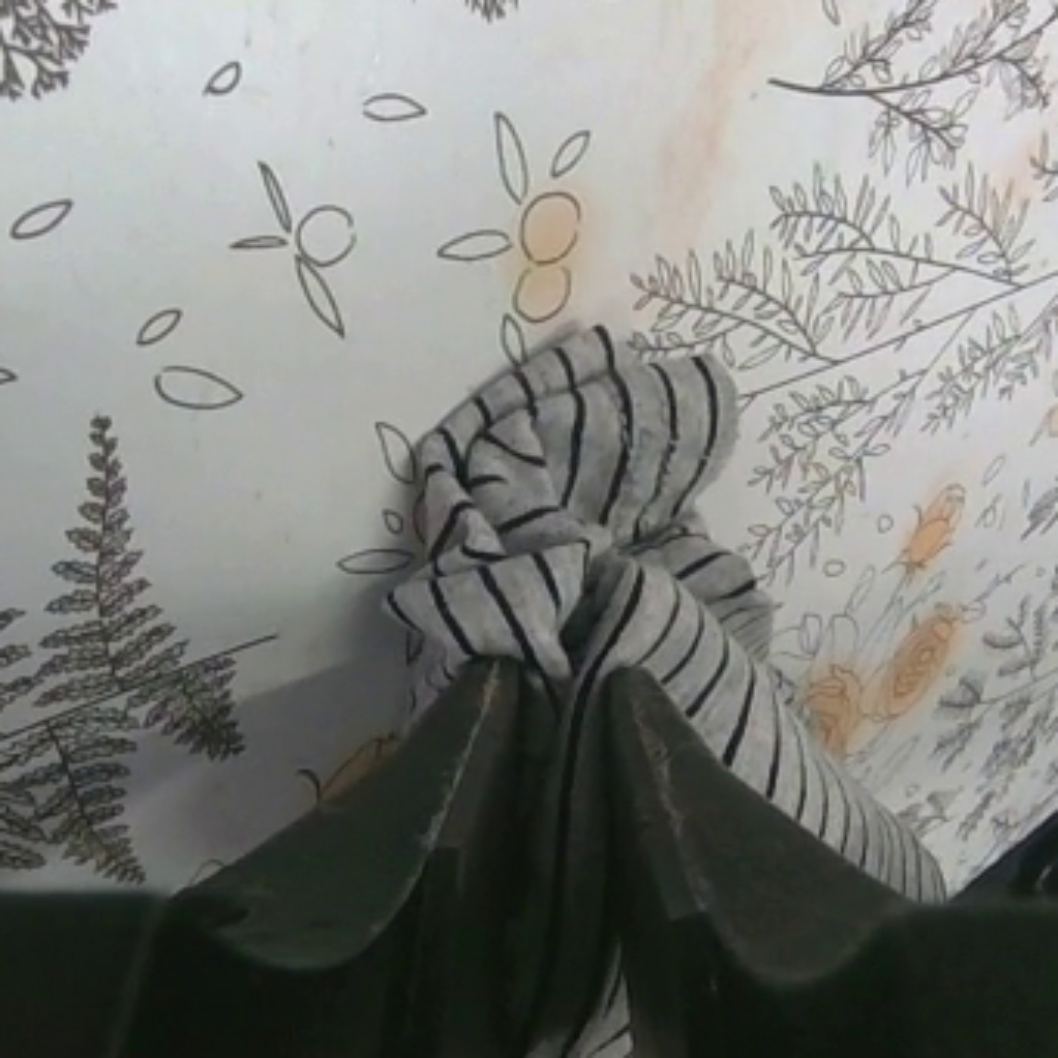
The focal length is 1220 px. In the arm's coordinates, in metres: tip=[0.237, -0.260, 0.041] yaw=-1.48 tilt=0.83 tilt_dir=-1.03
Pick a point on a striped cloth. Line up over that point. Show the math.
Striped cloth: at (578, 569)
Where the gripper would land: (439, 610)
Gap right in the image ≈ 0.004 m
Gap up in the image ≈ 0.015 m
Image right, in the arm's axes = (cos(yaw), sin(yaw)) = (cos(-1.48), sin(-1.48)) = (0.091, -0.996)
Image up, in the arm's axes = (-sin(yaw), cos(yaw)) = (0.996, 0.091)
Move = gap right · image right + gap up · image up = 0.004 · (0.091, -0.996) + 0.015 · (0.996, 0.091) = (0.015, -0.003) m
Goal = tip + move = (0.237, -0.260) + (0.015, -0.003) = (0.252, -0.263) m
Distance to move = √(0.015² + (-0.003)²) = 0.015 m
Lined up before moving (within 0.02 m)? 0.015 < 0.02, so yes
